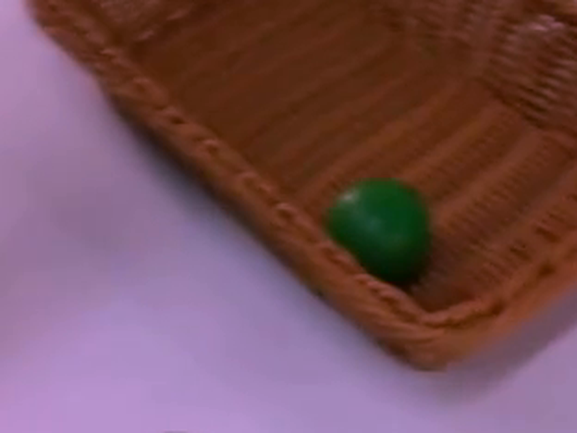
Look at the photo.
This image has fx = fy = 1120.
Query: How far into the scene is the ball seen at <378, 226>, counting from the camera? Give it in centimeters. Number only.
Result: 43.1
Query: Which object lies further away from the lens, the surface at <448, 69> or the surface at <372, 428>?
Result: surface at <448, 69>
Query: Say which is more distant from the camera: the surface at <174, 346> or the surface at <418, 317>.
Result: surface at <174, 346>
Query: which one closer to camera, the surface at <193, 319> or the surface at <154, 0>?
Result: surface at <193, 319>
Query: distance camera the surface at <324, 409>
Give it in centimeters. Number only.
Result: 43.8
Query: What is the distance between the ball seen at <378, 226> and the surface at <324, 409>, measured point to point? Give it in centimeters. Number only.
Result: 7.4
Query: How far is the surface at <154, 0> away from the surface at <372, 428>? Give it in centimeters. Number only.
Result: 25.8
